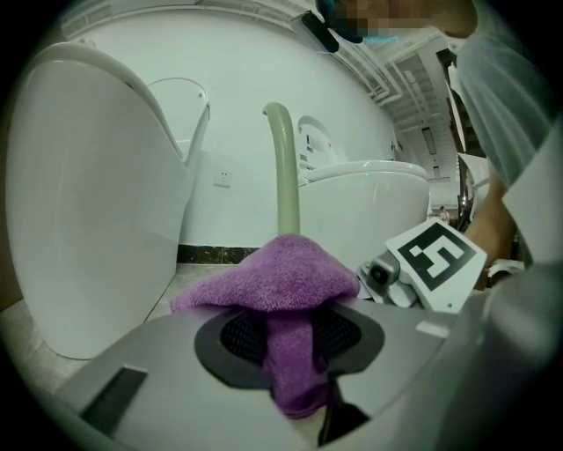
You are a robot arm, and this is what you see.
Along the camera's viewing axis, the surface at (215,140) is 24in out.
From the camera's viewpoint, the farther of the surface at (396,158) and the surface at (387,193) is the surface at (396,158).
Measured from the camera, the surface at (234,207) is 26in away.
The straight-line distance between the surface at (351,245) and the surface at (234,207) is 22in.
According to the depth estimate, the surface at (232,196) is 26in from the camera.
